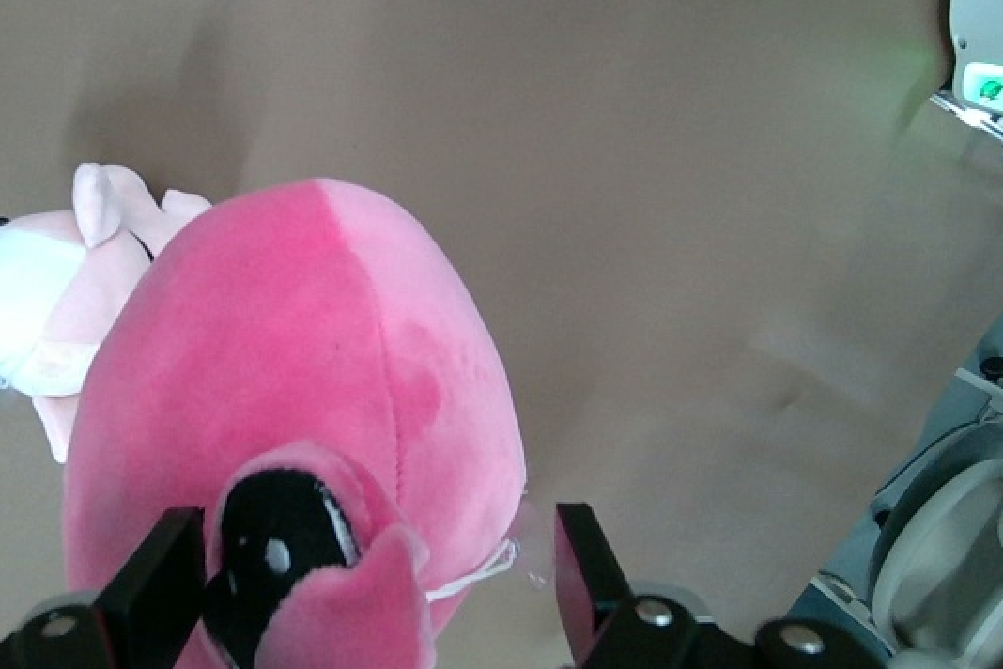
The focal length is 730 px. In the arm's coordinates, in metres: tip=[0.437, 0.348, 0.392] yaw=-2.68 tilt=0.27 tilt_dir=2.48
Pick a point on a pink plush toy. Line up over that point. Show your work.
Pink plush toy: pixel (295, 380)
Spot straight below the gripper: (379, 526)
Gap right in the picture: about -0.016 m
Gap up in the picture: about 0.035 m
Picture right, in the arm's axes = (cos(yaw), sin(yaw)) = (cos(-2.68), sin(-2.68)) = (-0.895, -0.445)
Picture up, in the arm's axes = (-sin(yaw), cos(yaw)) = (0.445, -0.895)
Move = gap right * picture right + gap up * picture up = -0.016 * (-0.895, -0.445) + 0.035 * (0.445, -0.895) = (0.030, -0.024) m
Goal = tip + move = (0.437, 0.348) + (0.030, -0.024) = (0.467, 0.324) m
Length of the move = sqrt(0.030^2 + (-0.024)^2) = 0.038 m
Already lined up (within 0.02 m)? 0.038 >= 0.02, so no
